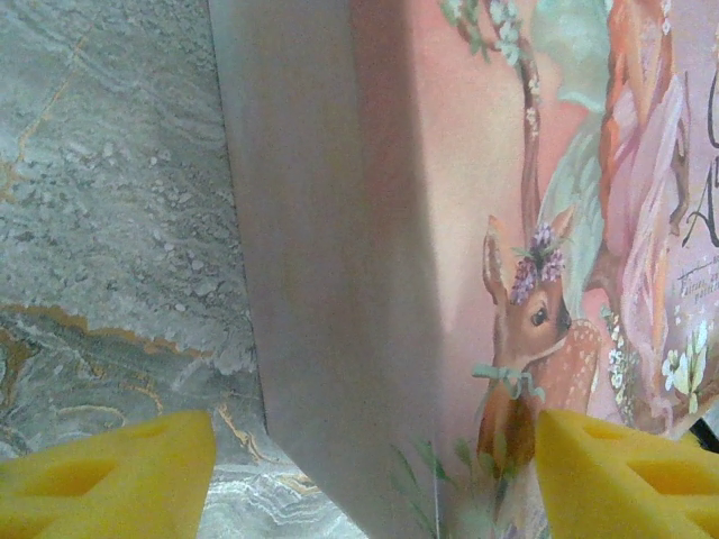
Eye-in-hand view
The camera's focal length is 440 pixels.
Work out how far the point at (x=340, y=343) is from the camera's viewpoint. (in cm) Answer: 10.0 cm
Work out how far the point at (x=25, y=249) is from the camera's viewpoint. (in cm) Answer: 10.6 cm
Work out how far the point at (x=60, y=110) is from the camera's viewpoint. (in cm) Answer: 10.6 cm
Work out how far the point at (x=434, y=162) is from the camera's viewpoint. (in cm) Answer: 6.9 cm
Work out how far the point at (x=192, y=434) is from the camera's viewpoint. (in cm) Answer: 8.4 cm
